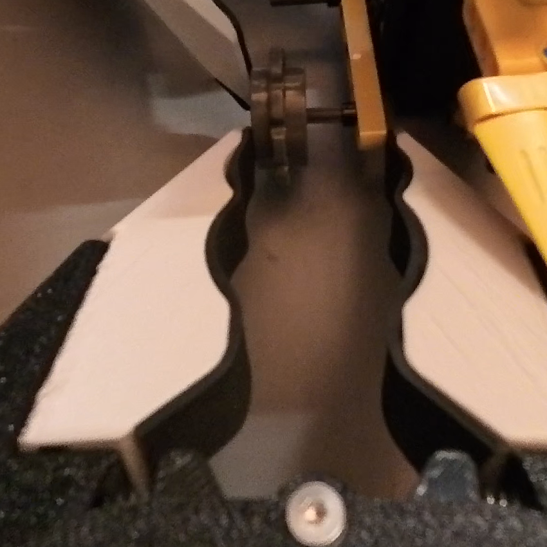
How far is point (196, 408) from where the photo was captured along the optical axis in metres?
0.072

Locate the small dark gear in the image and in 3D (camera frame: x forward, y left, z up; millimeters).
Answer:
(278, 118), at (138, -2, 44)

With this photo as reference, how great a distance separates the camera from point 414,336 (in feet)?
0.252

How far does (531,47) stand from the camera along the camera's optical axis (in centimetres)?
8.6

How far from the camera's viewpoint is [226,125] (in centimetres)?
17.6

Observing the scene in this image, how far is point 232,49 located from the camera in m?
0.145

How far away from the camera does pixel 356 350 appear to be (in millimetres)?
159

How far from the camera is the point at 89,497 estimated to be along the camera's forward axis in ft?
0.211

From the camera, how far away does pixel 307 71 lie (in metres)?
0.178

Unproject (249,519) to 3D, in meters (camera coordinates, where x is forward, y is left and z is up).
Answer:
(0.057, 0.002, -0.023)
